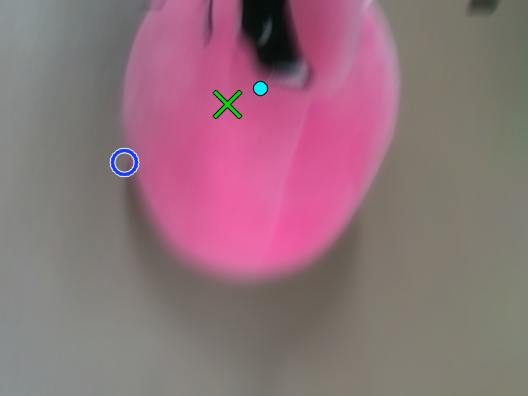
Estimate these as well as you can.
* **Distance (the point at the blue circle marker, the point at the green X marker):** 5 in.
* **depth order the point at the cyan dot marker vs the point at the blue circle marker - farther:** The point at the blue circle marker.
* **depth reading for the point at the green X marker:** 8 in.
